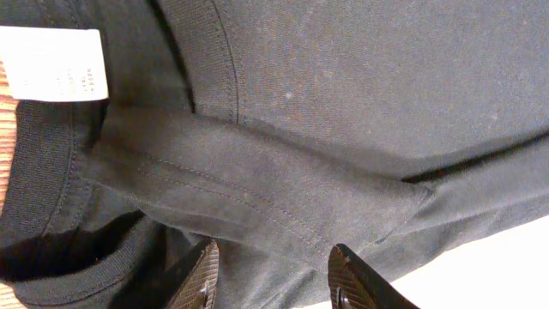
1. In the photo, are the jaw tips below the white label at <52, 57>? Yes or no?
Yes.
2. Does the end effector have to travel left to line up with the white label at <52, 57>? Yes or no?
Yes.
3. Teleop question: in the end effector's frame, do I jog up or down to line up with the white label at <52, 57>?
up
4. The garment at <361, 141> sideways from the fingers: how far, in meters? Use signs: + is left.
-0.050
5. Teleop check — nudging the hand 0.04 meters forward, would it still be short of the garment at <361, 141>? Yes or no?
Yes.
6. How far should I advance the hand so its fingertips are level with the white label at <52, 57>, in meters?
0.038
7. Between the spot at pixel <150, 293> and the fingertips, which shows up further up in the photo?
The fingertips.
